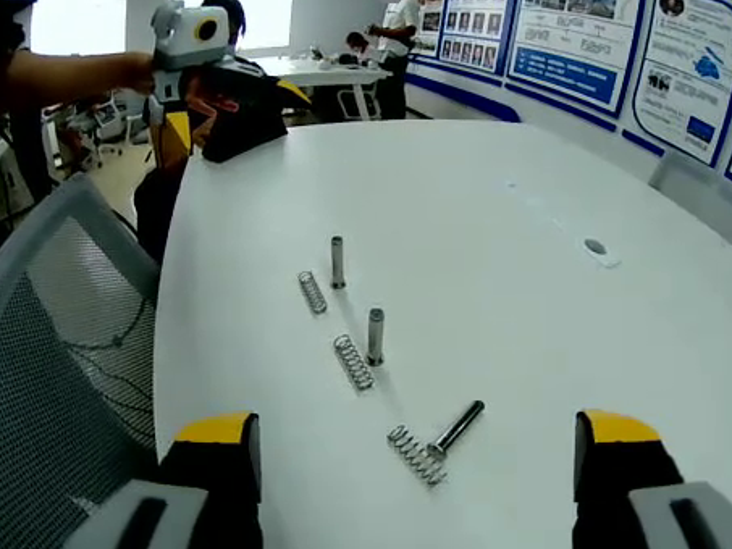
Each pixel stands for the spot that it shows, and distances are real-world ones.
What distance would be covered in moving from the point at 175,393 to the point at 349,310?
0.186 metres

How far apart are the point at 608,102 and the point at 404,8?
1699 millimetres

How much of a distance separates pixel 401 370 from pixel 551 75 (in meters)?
2.712

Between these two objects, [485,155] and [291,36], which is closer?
[485,155]

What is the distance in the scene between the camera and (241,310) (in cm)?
32.8

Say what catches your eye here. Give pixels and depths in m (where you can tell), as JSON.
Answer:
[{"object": "spring", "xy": [414, 451], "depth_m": 0.222}, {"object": "mesh chair", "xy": [44, 344]}]

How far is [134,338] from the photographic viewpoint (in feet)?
1.008

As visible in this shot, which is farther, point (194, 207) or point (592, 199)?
point (592, 199)

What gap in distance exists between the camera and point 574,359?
28.2 centimetres

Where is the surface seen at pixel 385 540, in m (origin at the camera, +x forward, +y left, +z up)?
(0.170, -0.004, -0.171)

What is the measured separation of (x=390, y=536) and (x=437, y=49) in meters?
4.179

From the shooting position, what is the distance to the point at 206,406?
243 millimetres

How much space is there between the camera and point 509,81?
2.428 metres

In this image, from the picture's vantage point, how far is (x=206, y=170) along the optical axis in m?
0.608

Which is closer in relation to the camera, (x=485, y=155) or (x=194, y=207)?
(x=194, y=207)

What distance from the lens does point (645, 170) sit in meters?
1.536

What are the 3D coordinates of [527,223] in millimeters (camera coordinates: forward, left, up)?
(486, -251, 79)

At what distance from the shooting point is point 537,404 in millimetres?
248
